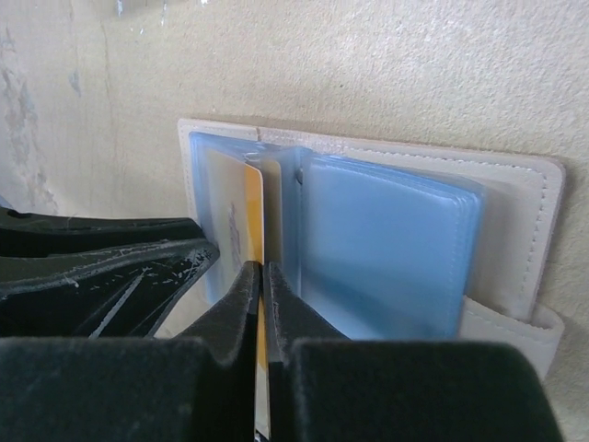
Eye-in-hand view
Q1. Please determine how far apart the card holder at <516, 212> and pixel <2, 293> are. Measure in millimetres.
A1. 158mm

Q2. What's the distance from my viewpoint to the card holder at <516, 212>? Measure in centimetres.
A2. 11.3cm

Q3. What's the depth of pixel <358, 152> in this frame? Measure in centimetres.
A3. 13.7cm

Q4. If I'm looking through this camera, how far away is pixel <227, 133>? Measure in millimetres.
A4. 178mm

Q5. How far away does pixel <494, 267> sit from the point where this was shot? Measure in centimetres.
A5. 12.0cm

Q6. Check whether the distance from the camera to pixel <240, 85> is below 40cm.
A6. yes

